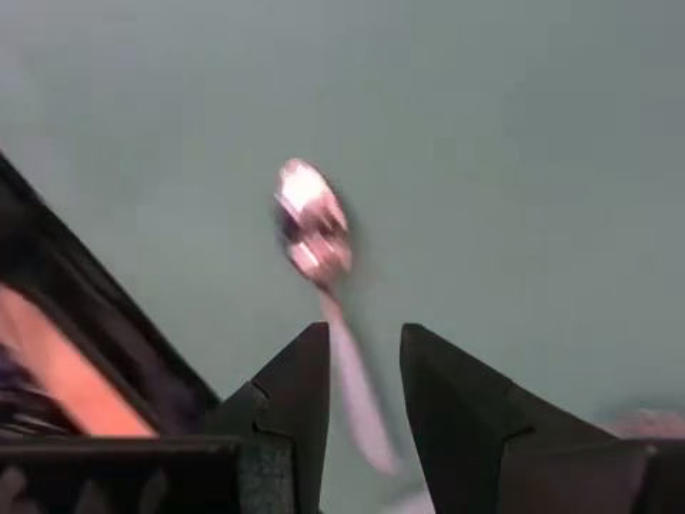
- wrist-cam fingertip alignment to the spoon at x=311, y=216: 1.5 centimetres left, 0.8 centimetres up
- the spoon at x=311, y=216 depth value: 18.9 centimetres
